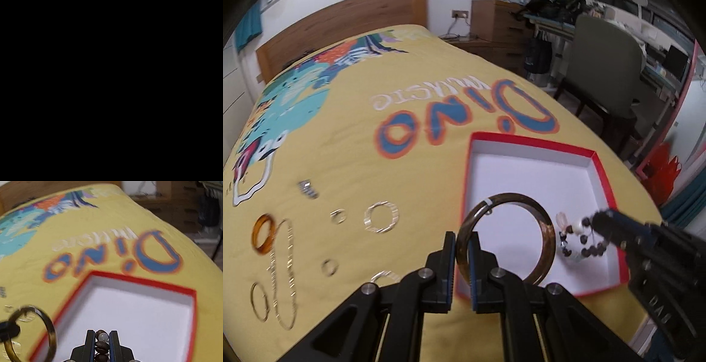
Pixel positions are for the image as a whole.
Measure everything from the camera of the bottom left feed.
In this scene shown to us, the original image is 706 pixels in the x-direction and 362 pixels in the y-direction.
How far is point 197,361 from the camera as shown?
0.521ft

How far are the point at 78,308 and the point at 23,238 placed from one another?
62.0cm

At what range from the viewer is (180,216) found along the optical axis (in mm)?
1485

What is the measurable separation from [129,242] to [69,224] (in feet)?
1.264

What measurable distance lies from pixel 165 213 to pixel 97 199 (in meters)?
0.795

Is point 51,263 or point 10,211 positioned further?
point 10,211

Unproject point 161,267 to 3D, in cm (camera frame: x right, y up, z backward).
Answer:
(11.4, 1.2, -32.6)

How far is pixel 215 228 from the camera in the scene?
1396 mm

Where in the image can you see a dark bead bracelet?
(101, 350)

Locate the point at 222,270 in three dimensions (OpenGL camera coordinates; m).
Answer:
(0.966, 0.057, -1.043)

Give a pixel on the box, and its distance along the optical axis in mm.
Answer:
(135, 310), 248 mm

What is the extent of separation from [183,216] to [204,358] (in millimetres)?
1674

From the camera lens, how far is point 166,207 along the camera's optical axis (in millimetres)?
1438

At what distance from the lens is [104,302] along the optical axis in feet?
0.888

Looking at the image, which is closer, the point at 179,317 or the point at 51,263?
the point at 179,317

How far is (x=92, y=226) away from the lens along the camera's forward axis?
59.1 centimetres

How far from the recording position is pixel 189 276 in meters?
0.299

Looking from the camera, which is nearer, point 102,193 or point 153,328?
point 153,328

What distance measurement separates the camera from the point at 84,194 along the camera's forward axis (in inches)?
46.59
